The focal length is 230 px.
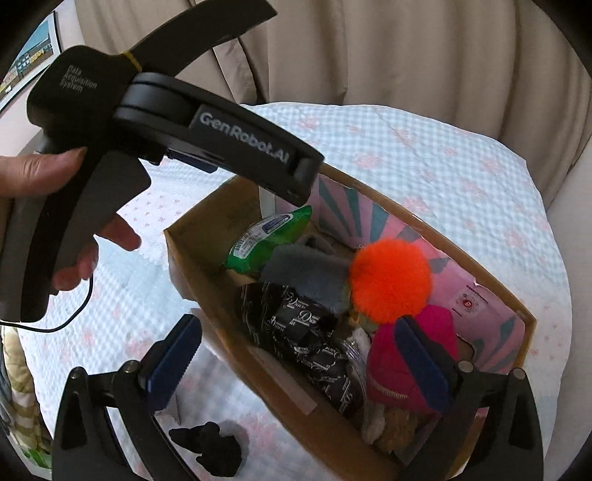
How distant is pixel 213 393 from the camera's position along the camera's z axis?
201mm

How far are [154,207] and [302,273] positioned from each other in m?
0.39

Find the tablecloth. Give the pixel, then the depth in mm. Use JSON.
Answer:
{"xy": [443, 158], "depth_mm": 324}

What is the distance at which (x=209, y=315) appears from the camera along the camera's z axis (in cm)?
14.5

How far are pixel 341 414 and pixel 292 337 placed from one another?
0.09m

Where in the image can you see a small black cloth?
[211,448]

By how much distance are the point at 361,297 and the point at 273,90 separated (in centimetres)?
68.0

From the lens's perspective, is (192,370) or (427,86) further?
(427,86)

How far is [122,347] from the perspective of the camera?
238 millimetres

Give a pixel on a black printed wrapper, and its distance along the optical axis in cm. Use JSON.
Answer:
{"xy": [315, 343], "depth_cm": 16.2}

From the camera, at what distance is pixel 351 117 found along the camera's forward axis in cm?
39.7

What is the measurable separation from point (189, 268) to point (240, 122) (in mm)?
154

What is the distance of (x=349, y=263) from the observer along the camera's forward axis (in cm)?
19.1

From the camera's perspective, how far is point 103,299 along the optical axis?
0.29 metres

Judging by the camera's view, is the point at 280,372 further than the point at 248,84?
No

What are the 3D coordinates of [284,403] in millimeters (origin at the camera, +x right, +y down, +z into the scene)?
(-6, 89, 114)

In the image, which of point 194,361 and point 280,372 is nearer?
point 280,372

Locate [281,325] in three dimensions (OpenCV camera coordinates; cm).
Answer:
(-0.9, 5.0, 15.1)

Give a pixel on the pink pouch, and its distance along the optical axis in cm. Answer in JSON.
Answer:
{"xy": [385, 364], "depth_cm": 12.9}

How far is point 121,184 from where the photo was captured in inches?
3.06

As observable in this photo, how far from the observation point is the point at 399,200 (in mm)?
307
